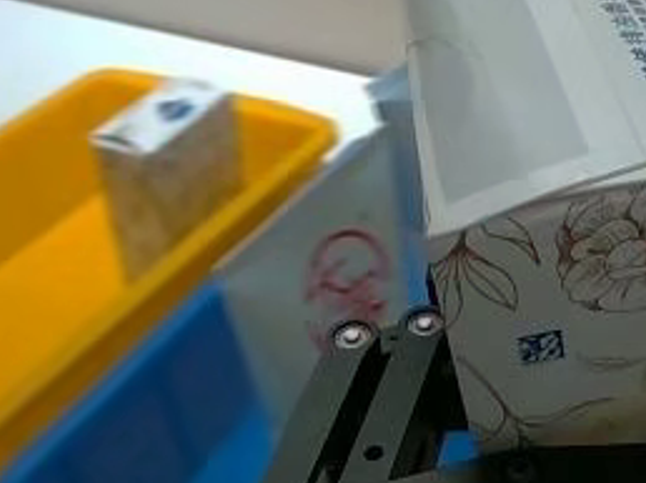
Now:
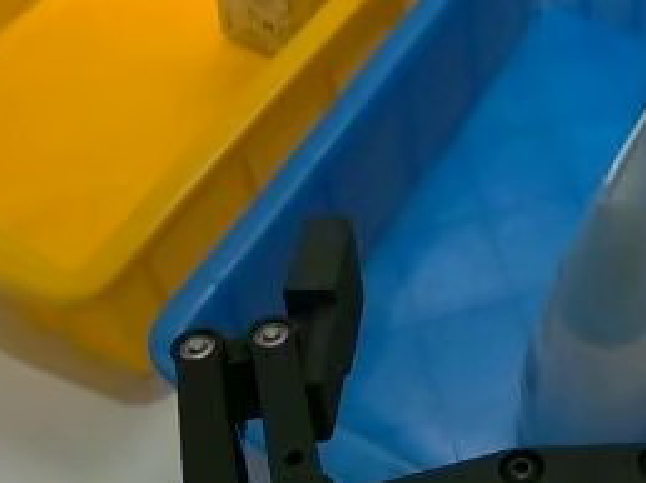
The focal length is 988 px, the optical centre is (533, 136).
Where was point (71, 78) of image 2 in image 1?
[0, 332]
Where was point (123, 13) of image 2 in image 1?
[52, 280]
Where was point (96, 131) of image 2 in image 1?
[13, 370]
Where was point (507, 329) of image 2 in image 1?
out of view
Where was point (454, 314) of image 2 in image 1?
out of view
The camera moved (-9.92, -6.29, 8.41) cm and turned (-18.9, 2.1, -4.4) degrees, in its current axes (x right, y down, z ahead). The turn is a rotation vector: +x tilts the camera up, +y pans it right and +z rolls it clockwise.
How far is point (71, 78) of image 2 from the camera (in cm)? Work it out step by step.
Match in image 1: (0, 332)
Lens distortion: small
Without the rotation = (0, 332) rotated by (18.9, -2.1, 4.4) degrees = (-47, -40)
Parallax in x = -47 - 71 = -118 px
Pixels from centre = -47 - 533 = -580 px
Depth = (focal length * move right - pixels from centre * move ahead) / parallax = (988 * (-9.92) - (-580) * 8.41) / (-118) = (-9800.96 - (-4877.8)) / (-118) = -4923.16 / (-118) = 41.7 cm
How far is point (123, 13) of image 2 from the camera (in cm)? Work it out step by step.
Match in image 1: (52, 280)
Lens distortion: small
Without the rotation = (52, 280) rotated by (18.9, -2.1, 4.4) degrees = (2, -90)
Parallax in x = 2 - 123 = -121 px
Pixels from centre = 2 - 533 = -531 px
Depth = (focal length * move right - pixels from centre * move ahead) / parallax = (988 * (-9.92) - (-531) * 8.41) / (-121) = (-9800.96 - (-4465.71)) / (-121) = -5335.25 / (-121) = 44.1 cm
